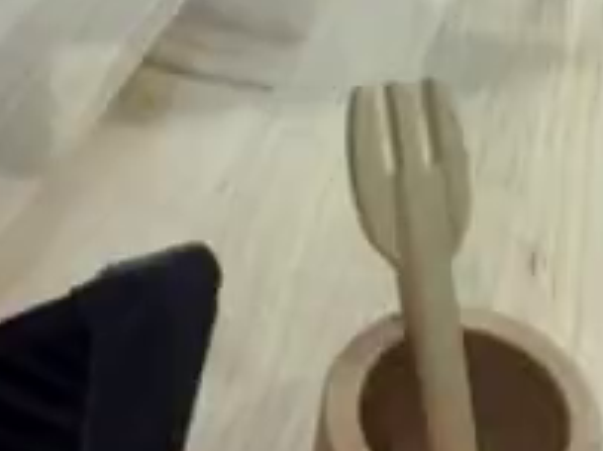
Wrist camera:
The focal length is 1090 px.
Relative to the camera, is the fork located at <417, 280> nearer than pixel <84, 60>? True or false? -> true
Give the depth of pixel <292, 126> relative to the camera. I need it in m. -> 0.363 metres
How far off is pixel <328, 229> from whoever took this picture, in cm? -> 33.0 centimetres
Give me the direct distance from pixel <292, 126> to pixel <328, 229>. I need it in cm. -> 4.9 centimetres
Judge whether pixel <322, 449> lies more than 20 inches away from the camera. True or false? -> false
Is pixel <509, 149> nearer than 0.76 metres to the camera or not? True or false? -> true
